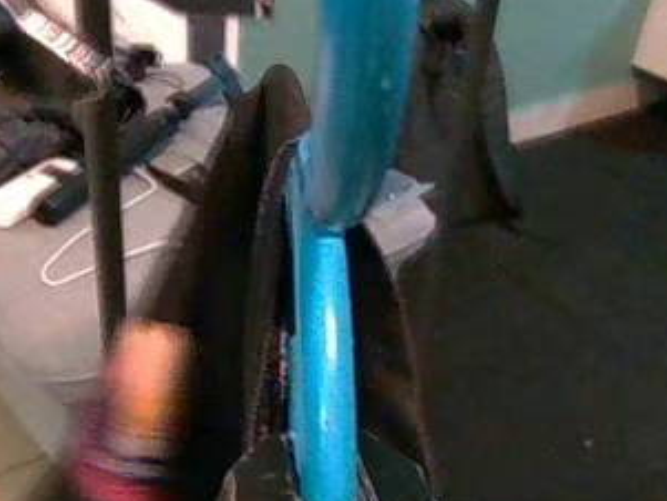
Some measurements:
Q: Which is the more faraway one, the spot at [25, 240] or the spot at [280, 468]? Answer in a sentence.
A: Between the spot at [280, 468] and the spot at [25, 240], the one that lies farther from the camera is the spot at [25, 240].
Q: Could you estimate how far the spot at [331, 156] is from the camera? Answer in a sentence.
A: The range from the camera to the spot at [331, 156] is 8 cm.
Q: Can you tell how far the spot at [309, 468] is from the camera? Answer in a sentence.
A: The depth of the spot at [309, 468] is 8 cm.
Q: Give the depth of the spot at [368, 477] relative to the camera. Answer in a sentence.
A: Measured from the camera, the spot at [368, 477] is 9 cm away.
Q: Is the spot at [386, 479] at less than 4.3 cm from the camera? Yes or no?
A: no
